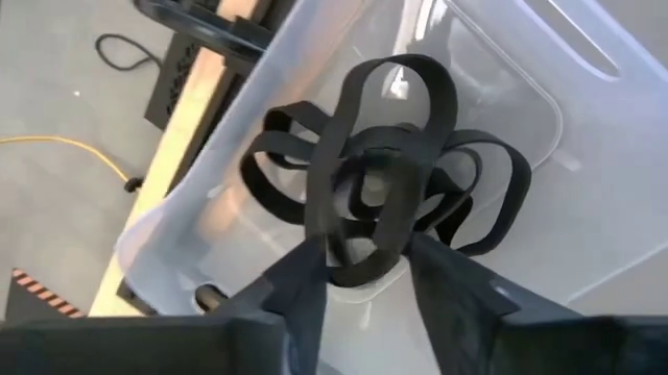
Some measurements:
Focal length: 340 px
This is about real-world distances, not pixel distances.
The straight-line distance between point 151,183 and point 81,193 is 152.4 cm.
Point 151,183 and point 78,174 differ in depth, and the closer of them is point 151,183.
From the viewpoint of this photo, point 81,193 is 141.6 cm away.
From the camera's viewpoint, the farther of point 90,204 and point 564,63 is point 90,204.
The distance between the lens and point 616,35 is 14.5 cm.
